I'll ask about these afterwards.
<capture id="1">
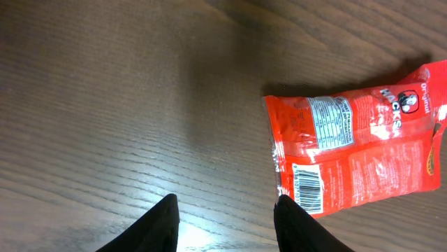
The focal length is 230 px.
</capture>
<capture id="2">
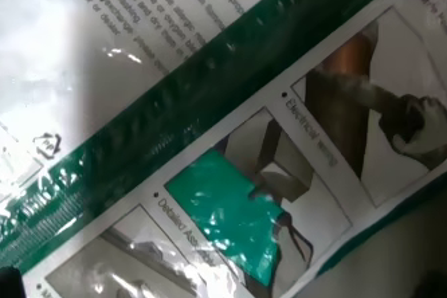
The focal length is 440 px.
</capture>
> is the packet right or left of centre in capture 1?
Right
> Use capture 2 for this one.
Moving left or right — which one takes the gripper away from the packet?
Right
